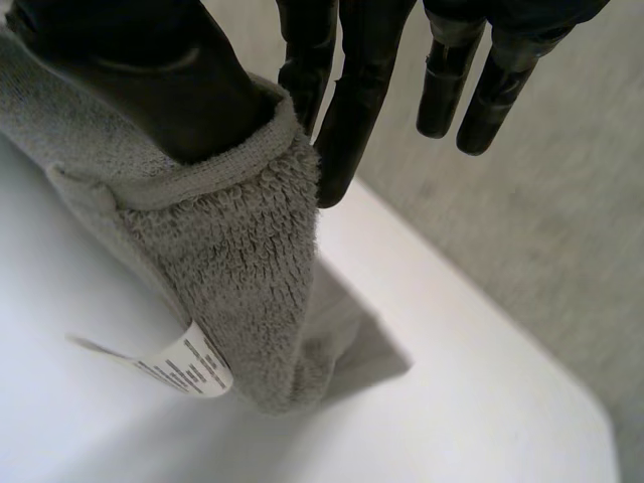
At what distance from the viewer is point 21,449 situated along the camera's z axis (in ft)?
0.991

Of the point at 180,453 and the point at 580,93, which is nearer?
the point at 180,453

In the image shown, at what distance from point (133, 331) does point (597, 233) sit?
62.9cm

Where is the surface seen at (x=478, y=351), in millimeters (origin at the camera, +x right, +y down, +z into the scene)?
(238, 169, 588)

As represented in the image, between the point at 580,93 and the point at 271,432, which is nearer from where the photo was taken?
the point at 271,432

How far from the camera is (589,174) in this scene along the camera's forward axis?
568 mm

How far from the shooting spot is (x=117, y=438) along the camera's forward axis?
0.333 m

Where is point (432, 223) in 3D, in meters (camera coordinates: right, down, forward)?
(0.202, -0.025, 0.705)

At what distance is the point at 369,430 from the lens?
441 mm

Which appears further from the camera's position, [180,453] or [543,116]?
[543,116]

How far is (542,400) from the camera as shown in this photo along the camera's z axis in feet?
1.907

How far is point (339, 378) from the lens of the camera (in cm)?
46.1

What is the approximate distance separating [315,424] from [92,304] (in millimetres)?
257

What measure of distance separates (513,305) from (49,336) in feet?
2.118

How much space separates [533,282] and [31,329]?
0.667 meters

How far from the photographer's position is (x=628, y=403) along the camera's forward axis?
23.63 inches

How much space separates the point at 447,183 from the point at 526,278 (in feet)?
0.659

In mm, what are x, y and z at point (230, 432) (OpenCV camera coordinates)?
(-84, 186, 377)

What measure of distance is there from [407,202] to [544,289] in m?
0.265

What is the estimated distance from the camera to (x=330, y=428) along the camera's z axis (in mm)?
423

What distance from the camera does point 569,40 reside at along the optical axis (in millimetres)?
548
